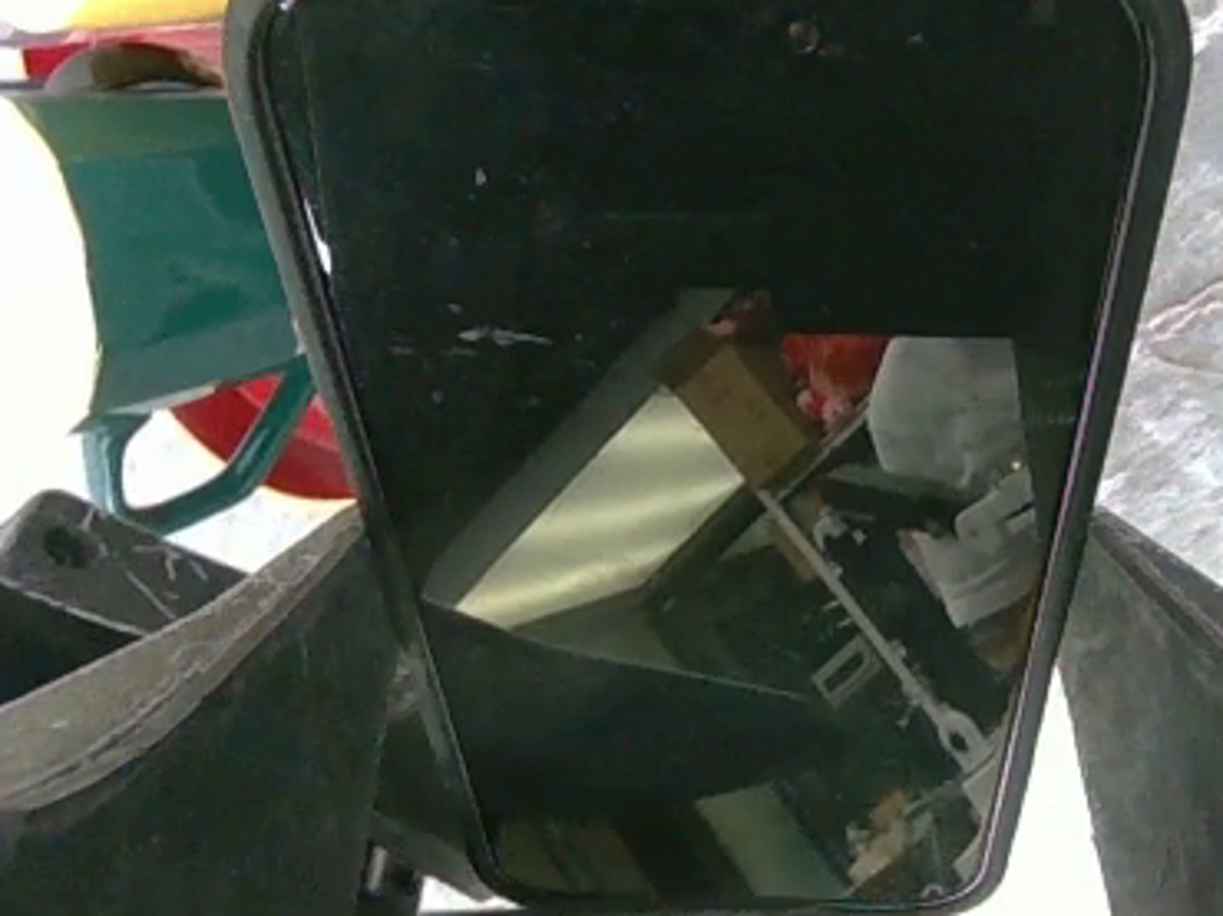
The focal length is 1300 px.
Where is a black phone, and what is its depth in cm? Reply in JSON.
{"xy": [709, 203], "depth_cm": 10.7}
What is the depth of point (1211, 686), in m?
0.098
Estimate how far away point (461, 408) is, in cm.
12.3
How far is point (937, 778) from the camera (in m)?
0.159
